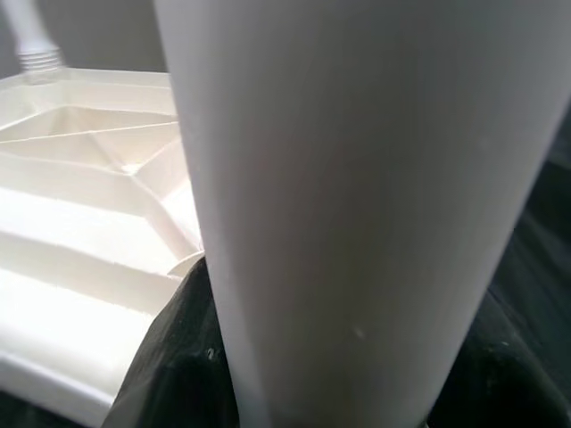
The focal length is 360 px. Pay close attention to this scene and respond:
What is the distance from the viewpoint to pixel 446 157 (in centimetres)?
4.8

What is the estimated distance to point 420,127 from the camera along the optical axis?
0.150 feet

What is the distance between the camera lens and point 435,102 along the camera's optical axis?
4.5 cm

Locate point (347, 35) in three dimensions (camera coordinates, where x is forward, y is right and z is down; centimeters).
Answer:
(4.1, 0.7, -2.0)

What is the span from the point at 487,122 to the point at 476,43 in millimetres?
11

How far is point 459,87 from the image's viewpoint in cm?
4.4

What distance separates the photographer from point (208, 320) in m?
0.062

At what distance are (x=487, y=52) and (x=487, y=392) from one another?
1.97 inches

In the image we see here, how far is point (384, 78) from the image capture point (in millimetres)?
43

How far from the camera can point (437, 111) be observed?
45 mm

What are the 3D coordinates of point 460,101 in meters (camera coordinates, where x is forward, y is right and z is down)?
(0.045, 0.022, -0.013)

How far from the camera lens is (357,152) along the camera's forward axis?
0.047 meters

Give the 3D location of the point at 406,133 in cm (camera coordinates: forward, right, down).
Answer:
(4.6, 1.5, -1.0)

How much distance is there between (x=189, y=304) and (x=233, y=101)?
36 mm

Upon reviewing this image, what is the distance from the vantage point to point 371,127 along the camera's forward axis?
0.150 ft

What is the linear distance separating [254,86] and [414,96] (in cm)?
2.0

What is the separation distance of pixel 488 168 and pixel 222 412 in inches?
2.22
